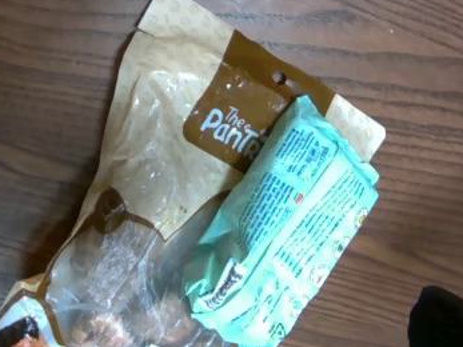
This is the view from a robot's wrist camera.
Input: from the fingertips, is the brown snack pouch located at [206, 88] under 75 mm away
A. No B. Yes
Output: A. No
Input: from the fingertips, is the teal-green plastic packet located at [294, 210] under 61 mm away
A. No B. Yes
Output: A. No
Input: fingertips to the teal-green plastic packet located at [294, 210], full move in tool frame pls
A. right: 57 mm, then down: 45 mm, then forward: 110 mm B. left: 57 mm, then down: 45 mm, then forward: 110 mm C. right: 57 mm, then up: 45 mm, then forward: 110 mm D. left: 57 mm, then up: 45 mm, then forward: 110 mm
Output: A. right: 57 mm, then down: 45 mm, then forward: 110 mm
